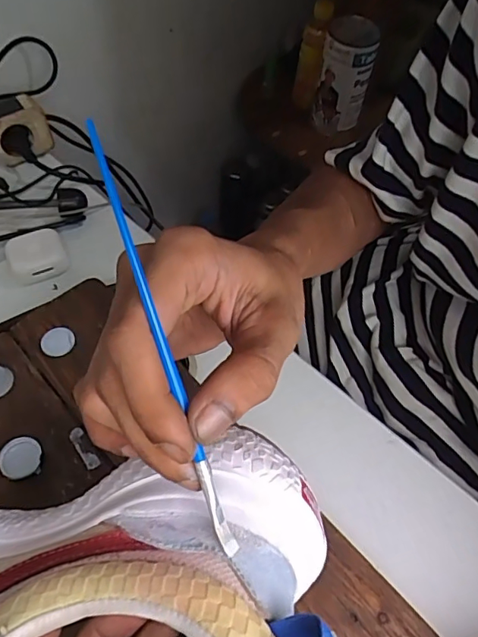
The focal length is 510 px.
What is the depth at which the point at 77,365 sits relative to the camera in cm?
41.5

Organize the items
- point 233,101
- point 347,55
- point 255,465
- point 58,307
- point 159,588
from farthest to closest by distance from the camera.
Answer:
point 233,101 → point 347,55 → point 58,307 → point 255,465 → point 159,588

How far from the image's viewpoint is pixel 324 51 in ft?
2.736

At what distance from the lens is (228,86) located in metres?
1.112

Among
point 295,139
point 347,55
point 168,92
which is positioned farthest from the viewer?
point 168,92

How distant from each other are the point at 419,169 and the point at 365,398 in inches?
8.79

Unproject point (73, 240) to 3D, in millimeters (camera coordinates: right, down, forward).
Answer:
(-172, -82, 528)

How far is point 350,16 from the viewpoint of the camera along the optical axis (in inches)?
32.62

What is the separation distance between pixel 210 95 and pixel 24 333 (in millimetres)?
845

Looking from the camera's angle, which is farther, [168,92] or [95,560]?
[168,92]

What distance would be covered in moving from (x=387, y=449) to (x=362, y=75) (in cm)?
65.6

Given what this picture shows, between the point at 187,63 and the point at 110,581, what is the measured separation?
3.355 ft

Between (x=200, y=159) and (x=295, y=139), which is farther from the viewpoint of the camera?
(x=200, y=159)

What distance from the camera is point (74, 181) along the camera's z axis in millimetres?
577

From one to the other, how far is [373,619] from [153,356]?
25.7 centimetres

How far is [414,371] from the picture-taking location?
0.467 meters

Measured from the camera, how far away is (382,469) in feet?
1.407

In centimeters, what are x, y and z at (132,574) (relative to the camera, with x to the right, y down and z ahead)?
(-3.9, 9.3, 18.5)

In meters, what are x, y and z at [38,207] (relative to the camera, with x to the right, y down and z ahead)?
(-0.210, -0.117, 0.533)

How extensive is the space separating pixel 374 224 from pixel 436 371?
0.475ft

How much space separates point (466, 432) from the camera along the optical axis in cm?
45.2

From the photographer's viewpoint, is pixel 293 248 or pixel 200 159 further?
pixel 200 159

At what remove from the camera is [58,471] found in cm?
36.6
